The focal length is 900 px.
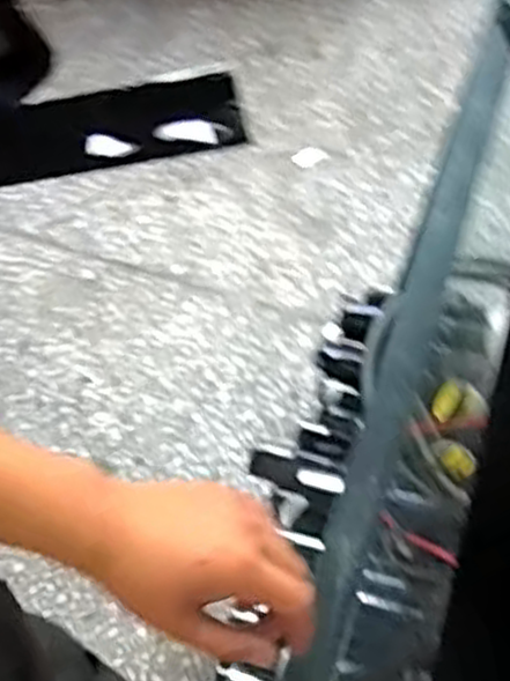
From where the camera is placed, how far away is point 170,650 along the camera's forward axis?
133.4 centimetres

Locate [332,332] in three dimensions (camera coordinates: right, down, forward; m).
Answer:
(0.120, -0.012, 1.393)

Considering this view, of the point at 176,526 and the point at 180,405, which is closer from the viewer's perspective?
the point at 176,526

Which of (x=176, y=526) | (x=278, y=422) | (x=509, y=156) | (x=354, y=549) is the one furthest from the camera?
(x=278, y=422)

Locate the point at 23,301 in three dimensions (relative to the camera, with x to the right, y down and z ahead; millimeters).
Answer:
(-400, -67, 1559)

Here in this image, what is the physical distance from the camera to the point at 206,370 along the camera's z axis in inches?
59.75

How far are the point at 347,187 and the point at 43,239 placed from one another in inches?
21.98

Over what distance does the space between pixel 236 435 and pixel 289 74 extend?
0.72m

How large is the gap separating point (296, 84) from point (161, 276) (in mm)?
467

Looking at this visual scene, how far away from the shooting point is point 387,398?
60.1 cm

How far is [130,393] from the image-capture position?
1.50m

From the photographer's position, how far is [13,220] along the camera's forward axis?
5.313 feet

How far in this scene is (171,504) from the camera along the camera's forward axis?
45.4 centimetres

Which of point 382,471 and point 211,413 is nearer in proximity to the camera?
point 382,471

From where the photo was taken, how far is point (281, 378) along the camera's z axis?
1.51 metres

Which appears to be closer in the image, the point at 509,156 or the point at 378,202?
the point at 509,156

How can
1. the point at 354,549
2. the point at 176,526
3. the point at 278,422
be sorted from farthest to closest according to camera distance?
the point at 278,422 → the point at 354,549 → the point at 176,526

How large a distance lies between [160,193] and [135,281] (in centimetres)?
17.7

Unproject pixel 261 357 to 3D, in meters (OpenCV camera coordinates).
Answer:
(0.012, 0.030, 1.527)

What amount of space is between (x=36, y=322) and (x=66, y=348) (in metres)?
0.07

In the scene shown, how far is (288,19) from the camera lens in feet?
5.84

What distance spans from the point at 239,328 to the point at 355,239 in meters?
0.27

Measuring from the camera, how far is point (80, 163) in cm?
165.8
